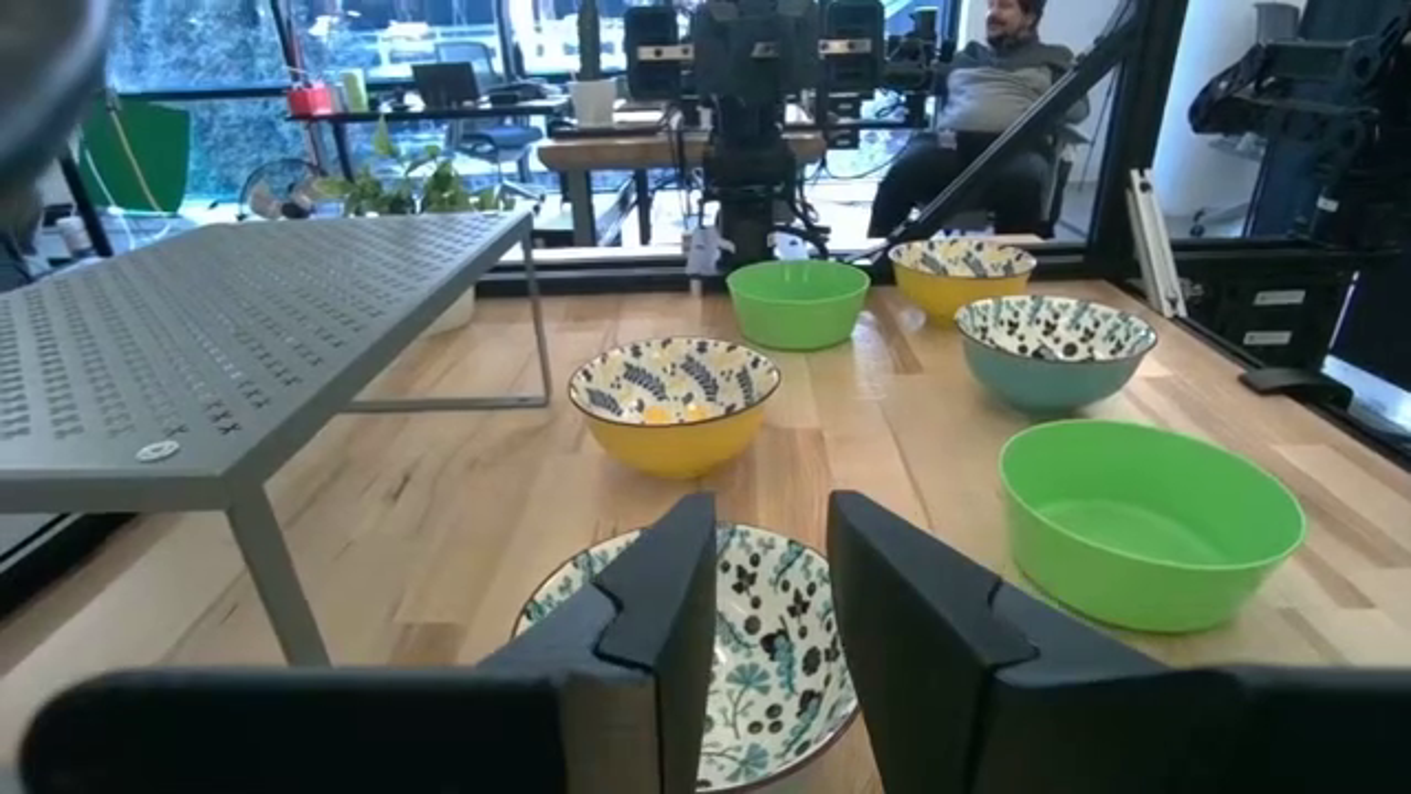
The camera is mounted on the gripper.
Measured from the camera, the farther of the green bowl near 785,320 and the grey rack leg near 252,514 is the green bowl.
